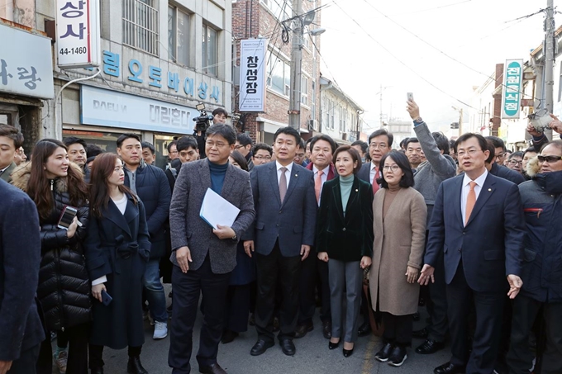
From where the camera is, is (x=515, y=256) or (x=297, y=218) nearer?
(x=515, y=256)

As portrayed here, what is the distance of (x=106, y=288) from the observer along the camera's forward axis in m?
3.27

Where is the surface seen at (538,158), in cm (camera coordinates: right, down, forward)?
(217, -24, 338)

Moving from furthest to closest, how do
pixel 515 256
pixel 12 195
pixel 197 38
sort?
pixel 197 38, pixel 515 256, pixel 12 195

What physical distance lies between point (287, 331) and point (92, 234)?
83.7 inches

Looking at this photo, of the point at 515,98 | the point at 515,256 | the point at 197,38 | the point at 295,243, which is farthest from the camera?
the point at 515,98

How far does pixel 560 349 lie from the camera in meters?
3.10

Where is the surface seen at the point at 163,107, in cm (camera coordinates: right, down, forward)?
(-301, -203, 1023)

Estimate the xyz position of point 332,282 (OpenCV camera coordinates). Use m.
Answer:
(0.52, 0.97, 4.05)

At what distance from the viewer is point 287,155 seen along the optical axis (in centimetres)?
413

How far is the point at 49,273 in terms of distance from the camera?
9.61ft

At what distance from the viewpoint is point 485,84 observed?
31031 mm

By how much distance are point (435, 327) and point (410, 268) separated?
33.6 inches

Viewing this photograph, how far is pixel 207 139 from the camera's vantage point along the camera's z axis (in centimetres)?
343

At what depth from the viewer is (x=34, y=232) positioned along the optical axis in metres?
1.90

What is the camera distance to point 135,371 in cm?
348

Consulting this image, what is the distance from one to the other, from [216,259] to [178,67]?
8.78 metres

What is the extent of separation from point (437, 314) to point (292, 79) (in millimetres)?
7484

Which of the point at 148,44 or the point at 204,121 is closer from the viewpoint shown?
the point at 204,121

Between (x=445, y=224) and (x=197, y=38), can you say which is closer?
(x=445, y=224)

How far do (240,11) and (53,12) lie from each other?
9067mm

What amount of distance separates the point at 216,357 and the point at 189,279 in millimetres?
999

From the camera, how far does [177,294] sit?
10.9ft
